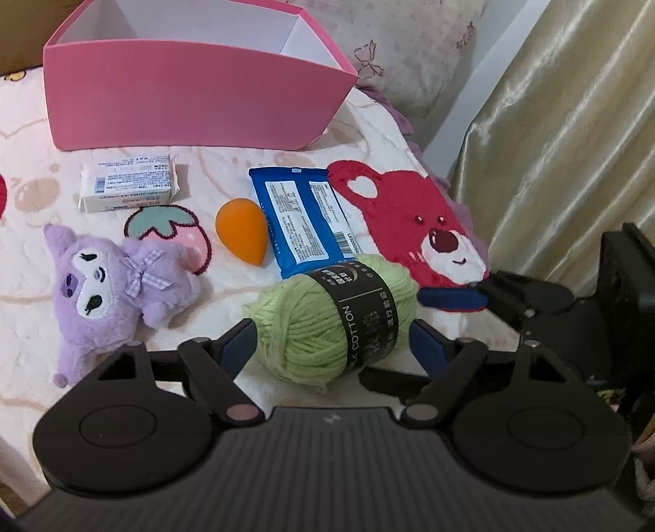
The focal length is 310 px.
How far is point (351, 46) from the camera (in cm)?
41.0
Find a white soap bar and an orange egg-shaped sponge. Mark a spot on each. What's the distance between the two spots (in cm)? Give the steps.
White soap bar: at (133, 181), depth ~ 19.7 cm
Orange egg-shaped sponge: at (242, 231), depth ~ 21.6 cm
Offset in the image plane ~ 9.7 cm
Depth offset = 21.6 - 19.7 = 1.9 cm
Total distance = sqrt(offset in the image plane**2 + depth offset**2) = sqrt(9.7**2 + 1.9**2) = 9.9 cm
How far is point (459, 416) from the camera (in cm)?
5.7
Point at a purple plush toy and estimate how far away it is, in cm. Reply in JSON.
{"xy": [105, 285], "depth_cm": 14.1}
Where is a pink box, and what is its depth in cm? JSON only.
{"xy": [135, 73], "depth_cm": 16.6}
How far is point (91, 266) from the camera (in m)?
0.141
